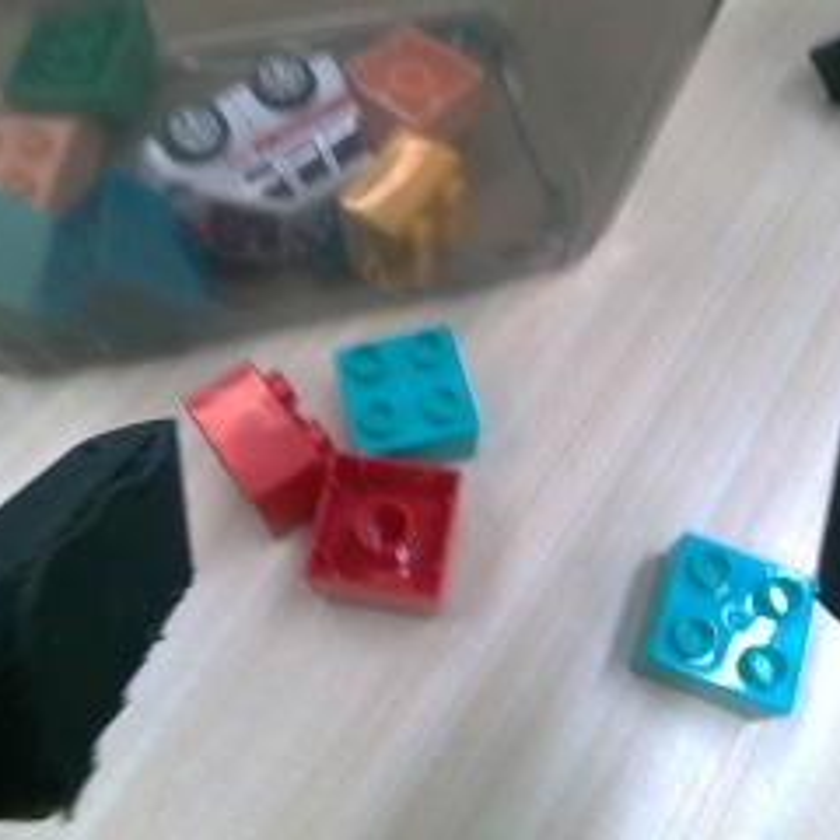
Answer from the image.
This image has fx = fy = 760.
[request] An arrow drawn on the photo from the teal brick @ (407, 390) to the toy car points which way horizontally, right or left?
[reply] Left
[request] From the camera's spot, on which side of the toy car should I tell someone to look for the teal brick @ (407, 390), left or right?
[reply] Right
